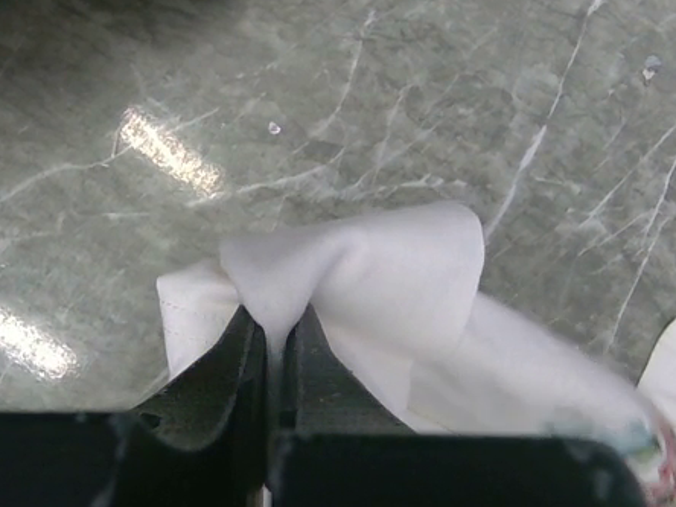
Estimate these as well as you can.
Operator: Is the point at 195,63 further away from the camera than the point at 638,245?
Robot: no
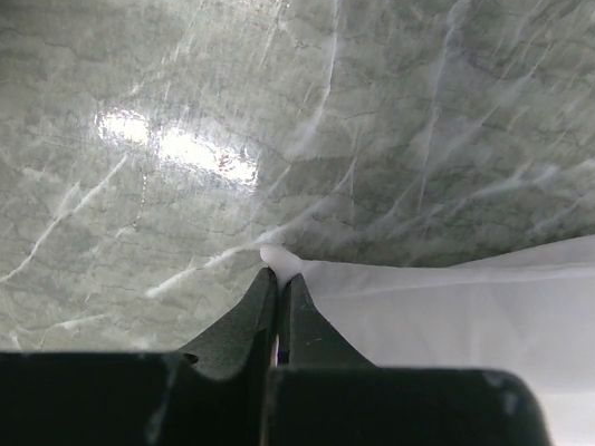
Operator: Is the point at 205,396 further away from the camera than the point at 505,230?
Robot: no
